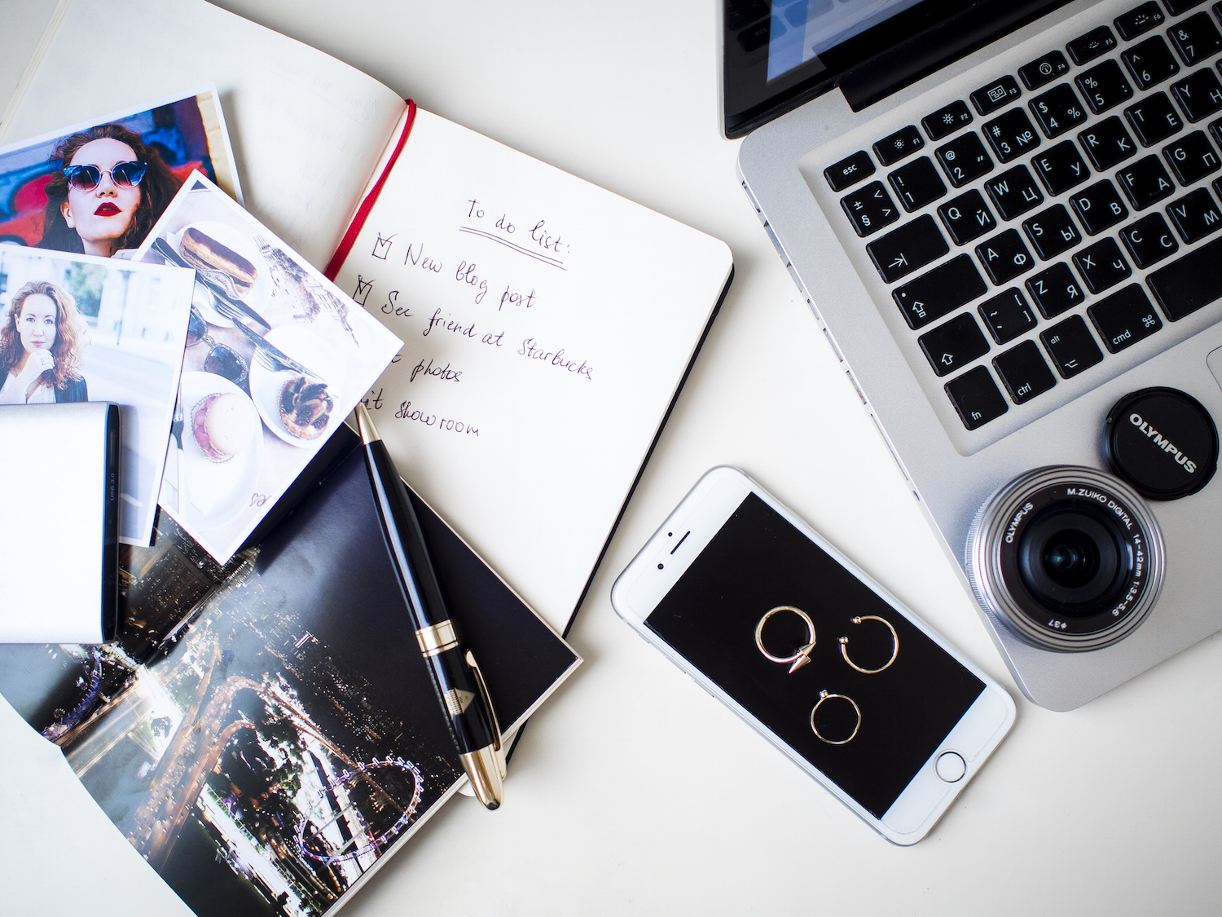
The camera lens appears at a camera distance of 262 mm.
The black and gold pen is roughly 12 mm across.
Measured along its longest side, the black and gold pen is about 137 mm.
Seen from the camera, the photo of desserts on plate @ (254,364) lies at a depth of 270 mm.
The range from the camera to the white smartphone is 285 mm.
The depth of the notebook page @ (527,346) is 282 mm.
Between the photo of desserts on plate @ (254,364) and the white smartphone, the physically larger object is the white smartphone.
